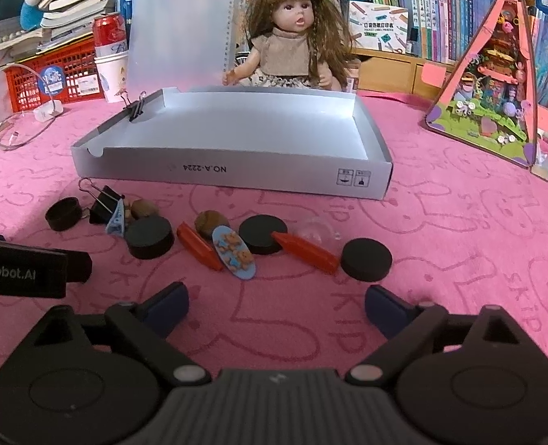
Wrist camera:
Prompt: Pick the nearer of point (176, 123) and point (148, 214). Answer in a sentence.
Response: That's point (148, 214).

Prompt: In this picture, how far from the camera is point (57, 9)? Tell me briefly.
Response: About 41.5 cm from the camera.

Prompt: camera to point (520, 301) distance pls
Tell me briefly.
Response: 15.4 cm from the camera.

